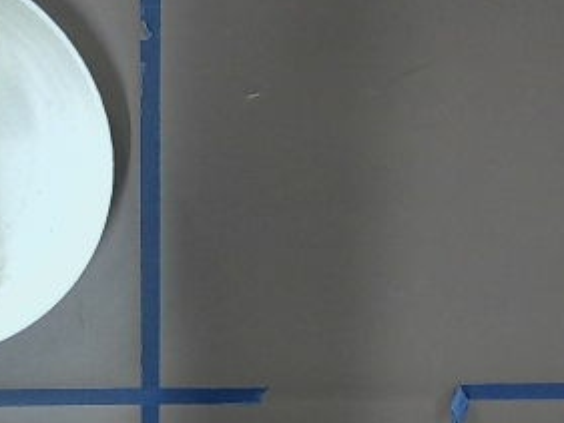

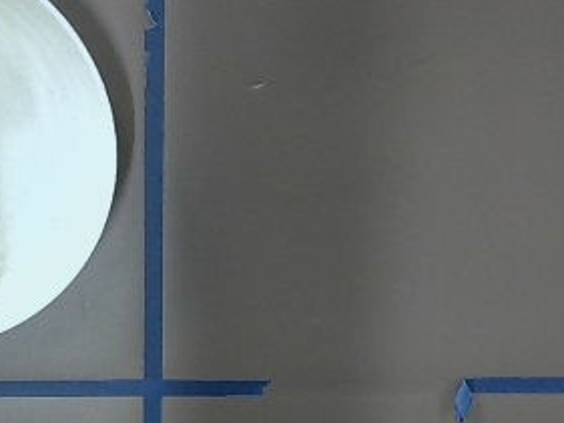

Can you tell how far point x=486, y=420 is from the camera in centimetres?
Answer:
53.3
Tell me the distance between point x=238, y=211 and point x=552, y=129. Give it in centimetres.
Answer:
16.4
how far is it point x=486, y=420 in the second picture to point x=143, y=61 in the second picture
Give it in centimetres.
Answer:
27.3
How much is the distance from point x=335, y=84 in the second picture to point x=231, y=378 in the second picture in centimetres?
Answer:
16.6
